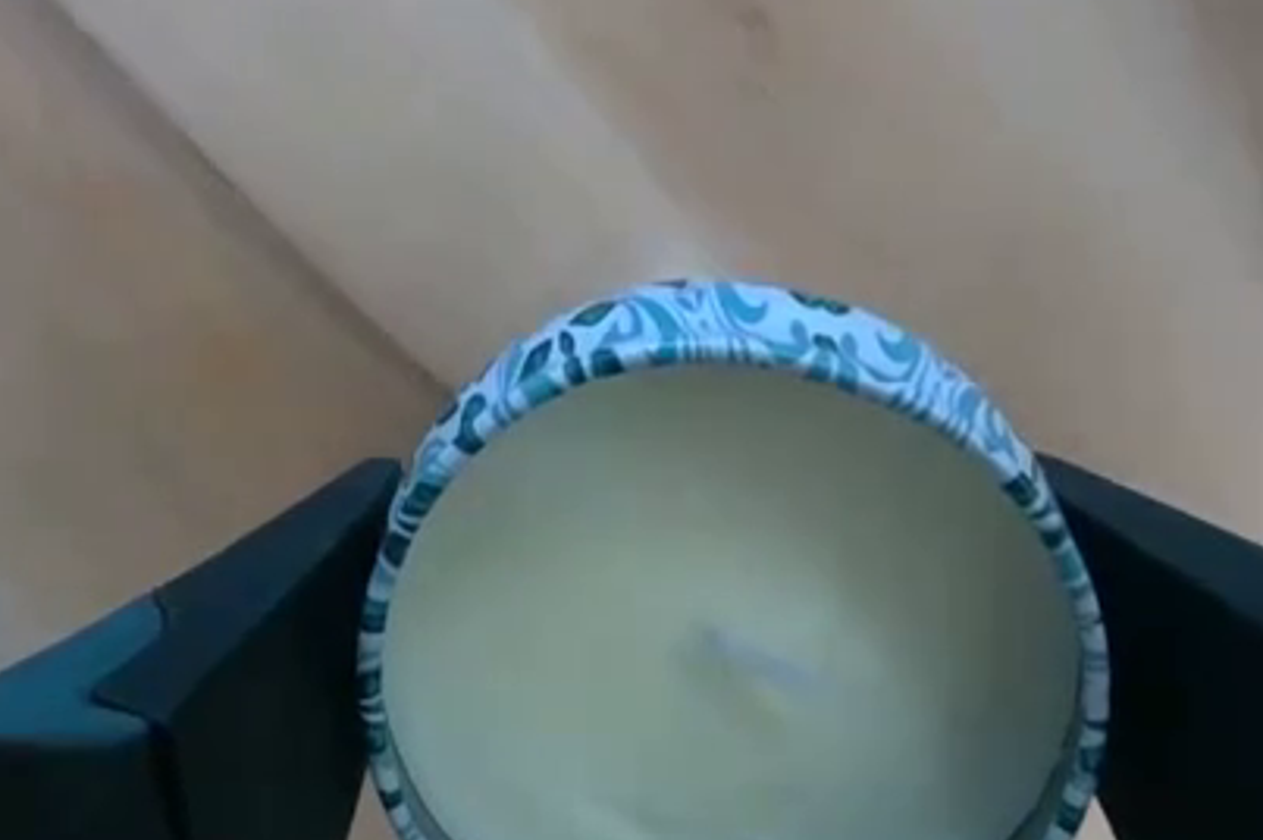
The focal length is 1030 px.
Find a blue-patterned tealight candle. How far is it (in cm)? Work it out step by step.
Pixel: (738, 659)
Edge pixels: (368, 595), (1092, 595)
Apparent size = 1092 - 368 = 724 px
True size ≈ 5.7 cm
Distance = focal length * true size / apparent size = 1030 * 5.7 / 724 = 8.1 cm
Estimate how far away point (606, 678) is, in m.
0.084
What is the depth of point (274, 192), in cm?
11.2
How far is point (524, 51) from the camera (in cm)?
10.9
